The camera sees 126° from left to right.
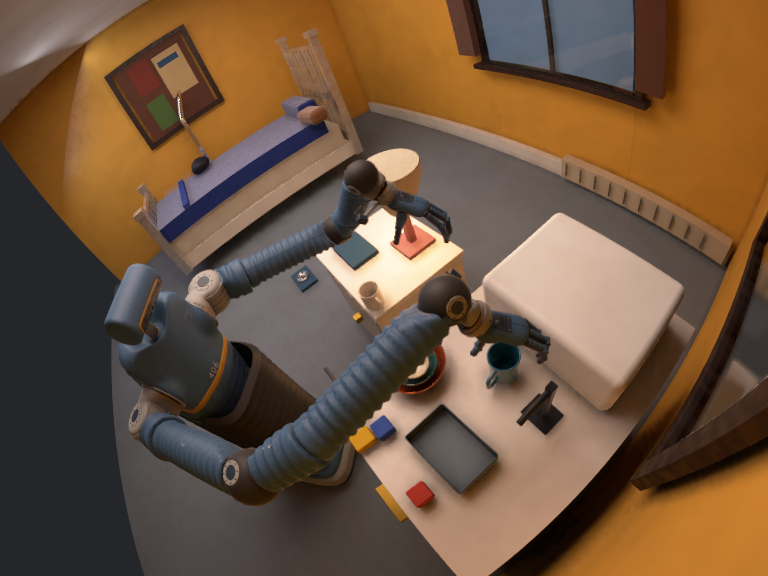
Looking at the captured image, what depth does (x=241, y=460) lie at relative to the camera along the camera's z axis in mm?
534

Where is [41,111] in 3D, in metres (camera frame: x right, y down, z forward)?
(-3.643, -1.877, 2.080)

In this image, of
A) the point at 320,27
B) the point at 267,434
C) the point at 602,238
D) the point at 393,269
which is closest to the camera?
the point at 602,238

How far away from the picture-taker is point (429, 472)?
76.5cm

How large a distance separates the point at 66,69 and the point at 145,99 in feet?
3.508

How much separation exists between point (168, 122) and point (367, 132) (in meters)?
2.385

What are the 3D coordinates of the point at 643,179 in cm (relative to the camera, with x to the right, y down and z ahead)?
(181.3, -75.8, 189.3)

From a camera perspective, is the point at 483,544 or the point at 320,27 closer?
the point at 483,544

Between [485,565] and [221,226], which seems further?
[221,226]

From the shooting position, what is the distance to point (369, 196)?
81.3cm

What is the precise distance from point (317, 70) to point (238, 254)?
189.8 cm

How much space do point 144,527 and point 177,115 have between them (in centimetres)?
394.7

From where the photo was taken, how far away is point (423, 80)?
3205 millimetres

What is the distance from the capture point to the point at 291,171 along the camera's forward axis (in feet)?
10.035

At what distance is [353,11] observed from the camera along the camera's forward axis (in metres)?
3.147

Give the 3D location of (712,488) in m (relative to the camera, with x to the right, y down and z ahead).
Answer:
(0.437, 0.266, 0.260)

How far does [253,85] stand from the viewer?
3.461 m

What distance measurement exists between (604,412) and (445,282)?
582 mm

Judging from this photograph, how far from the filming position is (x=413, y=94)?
11.545 feet

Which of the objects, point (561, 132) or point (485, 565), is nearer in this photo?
point (485, 565)

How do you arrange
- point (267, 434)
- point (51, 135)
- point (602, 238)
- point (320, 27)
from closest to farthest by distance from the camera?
1. point (602, 238)
2. point (267, 434)
3. point (51, 135)
4. point (320, 27)

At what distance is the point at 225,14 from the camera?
9.068 feet

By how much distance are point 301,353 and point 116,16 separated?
3780 millimetres
